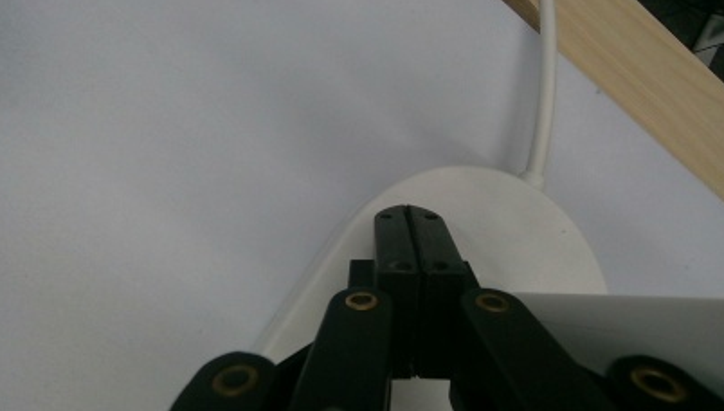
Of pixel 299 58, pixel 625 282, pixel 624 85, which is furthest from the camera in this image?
pixel 624 85

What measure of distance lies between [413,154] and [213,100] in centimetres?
7.6

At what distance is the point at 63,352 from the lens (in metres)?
0.113

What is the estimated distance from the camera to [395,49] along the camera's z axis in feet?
0.527

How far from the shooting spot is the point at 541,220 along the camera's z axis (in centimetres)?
13.0

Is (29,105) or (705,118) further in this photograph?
(705,118)

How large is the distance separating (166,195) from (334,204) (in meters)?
0.056

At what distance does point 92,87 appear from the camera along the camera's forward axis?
128mm

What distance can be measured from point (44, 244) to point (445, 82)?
6.00 inches

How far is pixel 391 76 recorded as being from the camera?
15.8cm

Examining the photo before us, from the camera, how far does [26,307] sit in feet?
0.370

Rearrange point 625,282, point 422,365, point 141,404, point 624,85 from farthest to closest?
point 624,85 → point 625,282 → point 141,404 → point 422,365

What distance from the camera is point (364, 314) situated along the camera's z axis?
66 millimetres

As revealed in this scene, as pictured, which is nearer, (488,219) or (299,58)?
(488,219)

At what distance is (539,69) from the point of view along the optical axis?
0.587 ft

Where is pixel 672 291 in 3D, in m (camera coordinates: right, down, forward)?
(0.140, 0.039, 0.175)

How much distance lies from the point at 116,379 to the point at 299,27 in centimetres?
13.5

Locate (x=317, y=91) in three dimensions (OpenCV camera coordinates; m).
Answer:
(-0.017, -0.043, 0.148)

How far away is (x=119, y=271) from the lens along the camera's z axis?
12.0 cm

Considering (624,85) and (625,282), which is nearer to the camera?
(625,282)

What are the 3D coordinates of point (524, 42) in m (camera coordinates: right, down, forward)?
(0.075, -0.075, 0.180)

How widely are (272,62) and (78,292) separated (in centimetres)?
9.9
